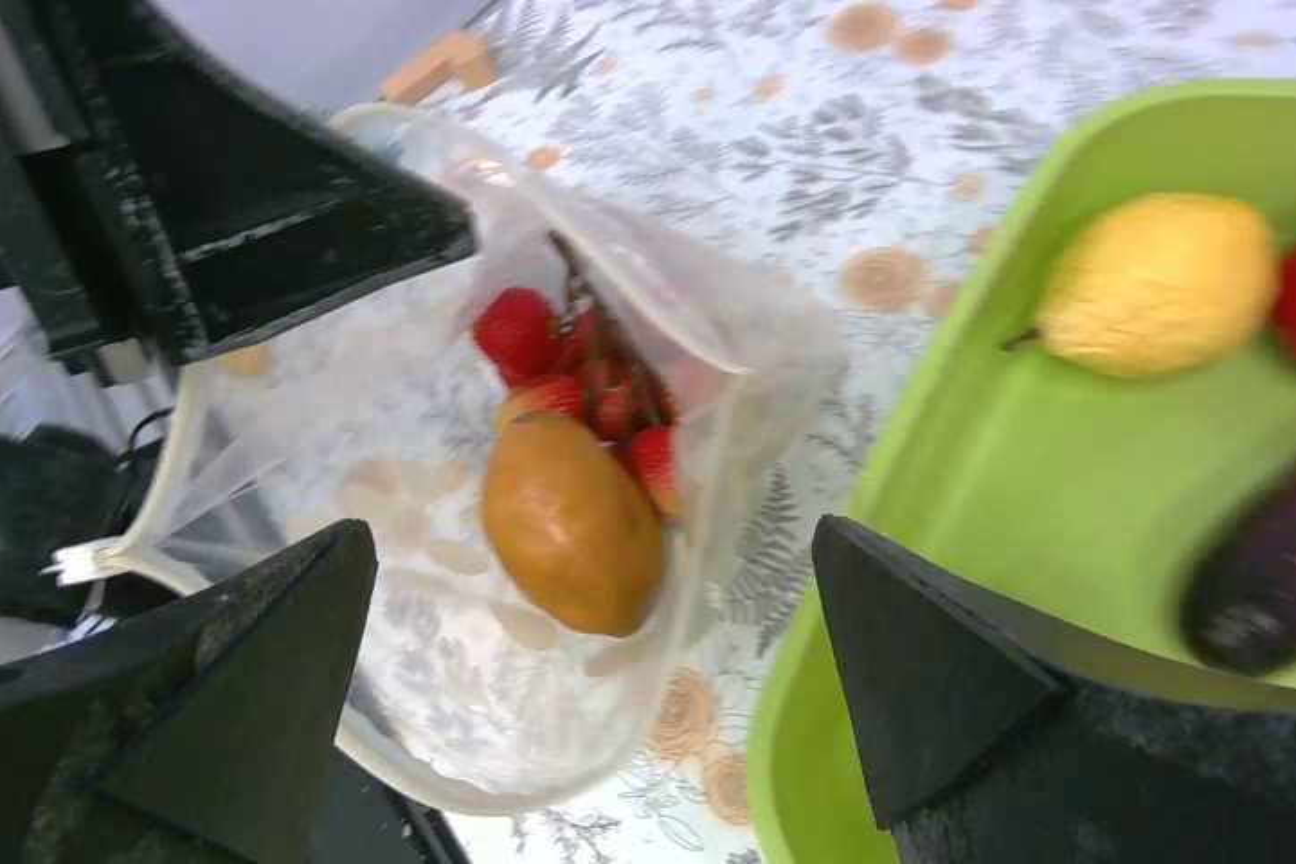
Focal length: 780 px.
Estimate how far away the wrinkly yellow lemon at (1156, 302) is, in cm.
30.3
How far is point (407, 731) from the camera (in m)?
0.380
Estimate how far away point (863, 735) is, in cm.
12.3
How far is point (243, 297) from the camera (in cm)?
18.8
